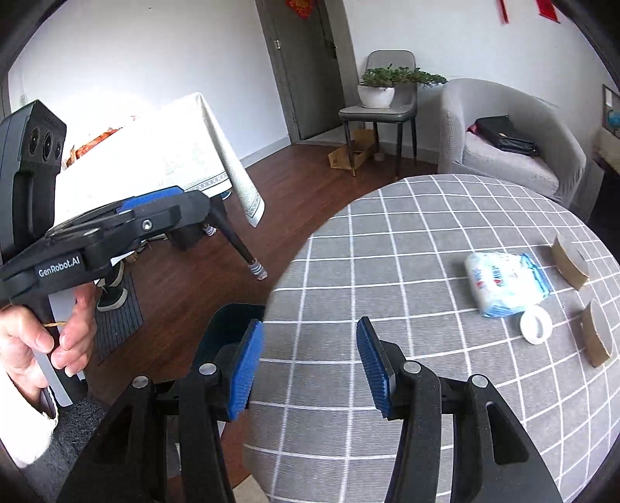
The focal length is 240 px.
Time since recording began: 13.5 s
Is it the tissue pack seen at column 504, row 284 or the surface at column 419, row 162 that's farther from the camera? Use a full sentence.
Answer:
Comparing the surface at column 419, row 162 and the tissue pack seen at column 504, row 284, the more distant object is the surface at column 419, row 162.
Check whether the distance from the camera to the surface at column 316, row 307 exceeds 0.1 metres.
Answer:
yes
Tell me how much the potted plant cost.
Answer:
I can't tell the plant's price from the photo.
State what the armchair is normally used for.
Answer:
Sitting on
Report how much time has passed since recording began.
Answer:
13.5 s
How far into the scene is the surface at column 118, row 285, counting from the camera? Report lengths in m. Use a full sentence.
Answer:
Measured from the camera, the surface at column 118, row 285 is 1.134 metres away.
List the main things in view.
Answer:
Table, grippers, hand, armchair, chair, potted plant, door
